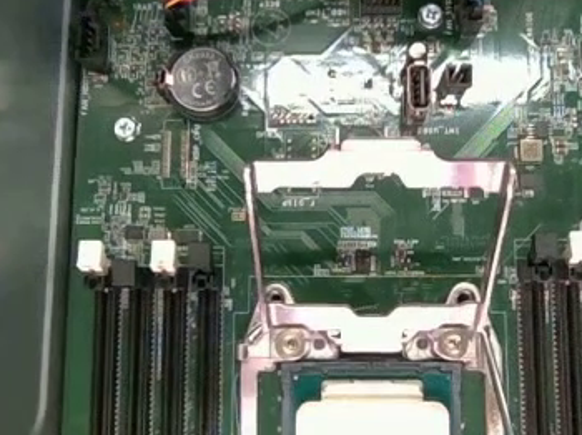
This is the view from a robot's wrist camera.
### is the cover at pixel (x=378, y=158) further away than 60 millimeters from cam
Yes.

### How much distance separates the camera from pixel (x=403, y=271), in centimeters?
~19.4 centimeters.

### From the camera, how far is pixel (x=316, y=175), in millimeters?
~149 millimeters.

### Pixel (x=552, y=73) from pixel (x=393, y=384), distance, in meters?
~0.106 meters.

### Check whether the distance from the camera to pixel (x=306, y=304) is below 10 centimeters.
No.

